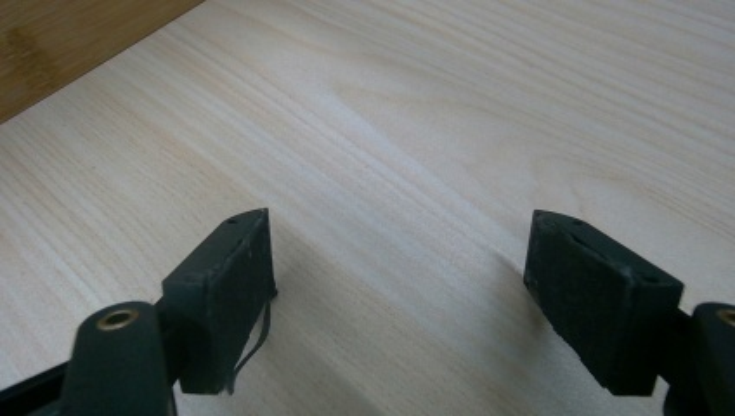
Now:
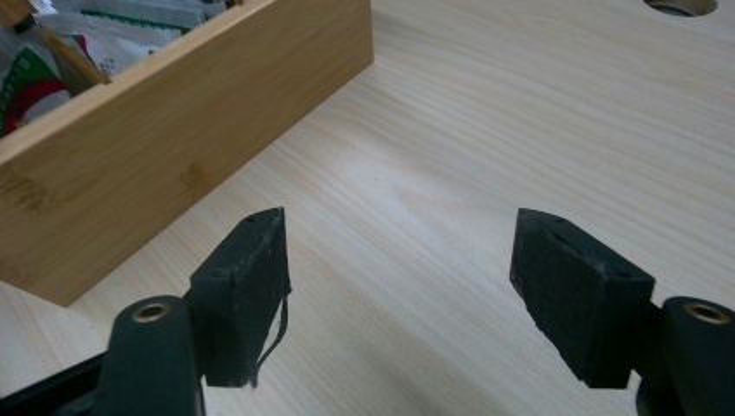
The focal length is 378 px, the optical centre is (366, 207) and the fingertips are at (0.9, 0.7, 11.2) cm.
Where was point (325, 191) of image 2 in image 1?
[232, 84]
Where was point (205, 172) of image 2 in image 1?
[45, 49]
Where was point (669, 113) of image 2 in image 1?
out of view
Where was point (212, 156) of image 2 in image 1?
[52, 25]
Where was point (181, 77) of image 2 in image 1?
out of view
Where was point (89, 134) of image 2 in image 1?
out of view
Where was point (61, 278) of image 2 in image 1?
out of view
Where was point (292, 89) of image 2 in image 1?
out of view
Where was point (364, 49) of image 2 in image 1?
out of view
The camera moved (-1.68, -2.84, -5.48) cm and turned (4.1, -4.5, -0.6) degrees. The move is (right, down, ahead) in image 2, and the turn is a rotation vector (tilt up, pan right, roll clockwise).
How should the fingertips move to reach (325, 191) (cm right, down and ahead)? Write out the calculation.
Match in image 1: (232, 84)
Lens distortion: small
With the camera's turn undone = (232, 84) rotated by (-4.1, 4.5, 0.6) degrees = (268, 115)
Shift in y = 115 − 191 = -76 px
Pixels from centre = 115 − 207 = -92 px
Depth = (focal length × move down − pixels from centre × move ahead) ÷ shift = (378 × (-2.84) − (-92) × (-5.48)) ÷ (-76) = (-1073.52 − 504.16) ÷ (-76) = -1577.68 ÷ (-76) = 20.8 cm
Right of the camera = (x − centre x) × depth ÷ focal length = (325 − 366) × 20.8 ÷ 378 = -2.3 cm
Down from the camera = (y − centre y) × depth ÷ focal length = (191 − 207) × 20.8 ÷ 378 = -0.9 cm
Offset = (right, down, depth) − fingertips = (-2.3, -0.9, 20.8) − (0.9, 0.7, 11.2) = (-3.2, -1.6, 9.6) cm
Between the fingers? no
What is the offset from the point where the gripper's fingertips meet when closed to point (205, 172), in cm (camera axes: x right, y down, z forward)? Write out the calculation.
Match in image 1: (45, 49)
Lens distortion: small
With the camera's turn undone = (45, 49) rotated by (-4.1, 4.5, 0.6) degrees = (102, 85)
Shift in x = 102 − 205 = -103 px
Pixels from centre = 102 − 366 = -264 px
Depth = (focal length × move right − pixels from centre × move ahead) ÷ shift = (378 × (-1.68) − (-264) × (-5.48)) ÷ (-103) = (-635.04 − 1446.72) ÷ (-103) = -2081.76 ÷ (-103) = 20.2 cm
Right of the camera = (x − centre x) × depth ÷ focal length = (205 − 366) × 20.2 ÷ 378 = -8.6 cm
Down from the camera = (y − centre y) × depth ÷ focal length = (172 − 207) × 20.2 ÷ 378 = -1.9 cm
Offset = (right, down, depth) − fingertips = (-8.6, -1.9, 20.2) − (0.9, 0.7, 11.2) = (-9.5, -2.6, 9.0) cm
Between the fingers? no
